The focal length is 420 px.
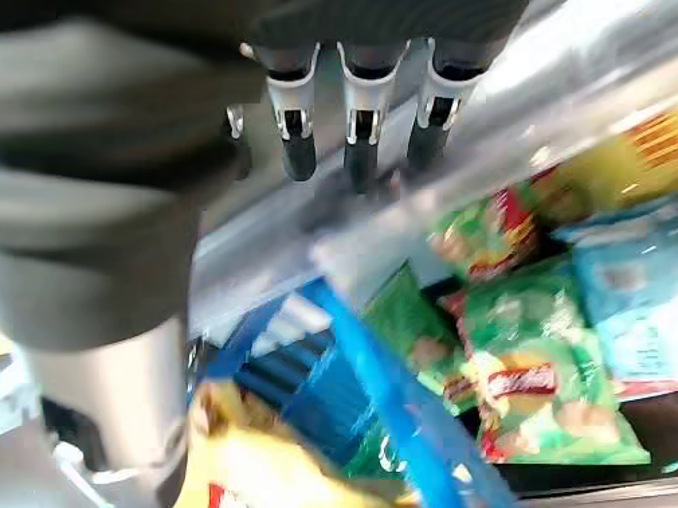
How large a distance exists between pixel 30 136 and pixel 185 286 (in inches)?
1.48

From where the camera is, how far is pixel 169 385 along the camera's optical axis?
86mm

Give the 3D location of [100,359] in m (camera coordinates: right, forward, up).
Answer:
(-0.043, 0.072, -0.019)

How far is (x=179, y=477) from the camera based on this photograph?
4.23 inches

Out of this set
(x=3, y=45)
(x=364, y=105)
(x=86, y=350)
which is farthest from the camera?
(x=364, y=105)

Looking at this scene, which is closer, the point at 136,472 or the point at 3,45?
the point at 3,45

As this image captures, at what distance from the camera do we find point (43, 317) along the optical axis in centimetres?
6.3

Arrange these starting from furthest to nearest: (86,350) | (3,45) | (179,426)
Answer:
(179,426) → (86,350) → (3,45)

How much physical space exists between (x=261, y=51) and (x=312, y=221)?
91 mm

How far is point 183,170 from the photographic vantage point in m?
0.060

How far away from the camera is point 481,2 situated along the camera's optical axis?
0.240 ft

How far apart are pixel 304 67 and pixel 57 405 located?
0.381ft

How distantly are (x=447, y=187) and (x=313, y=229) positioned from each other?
0.199 feet

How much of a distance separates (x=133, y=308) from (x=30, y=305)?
0.015m

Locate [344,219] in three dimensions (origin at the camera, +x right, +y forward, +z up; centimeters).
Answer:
(0.2, 18.9, 1.5)

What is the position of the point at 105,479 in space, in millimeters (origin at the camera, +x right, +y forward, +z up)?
(-54, 91, -52)

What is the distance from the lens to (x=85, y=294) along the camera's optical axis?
0.204 ft

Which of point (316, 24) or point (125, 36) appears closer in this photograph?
point (125, 36)

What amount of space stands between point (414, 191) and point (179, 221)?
0.128m

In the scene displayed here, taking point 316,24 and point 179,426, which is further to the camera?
point 179,426

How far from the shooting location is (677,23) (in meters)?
0.165

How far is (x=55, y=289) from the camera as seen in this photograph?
0.197ft

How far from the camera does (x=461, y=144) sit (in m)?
0.177
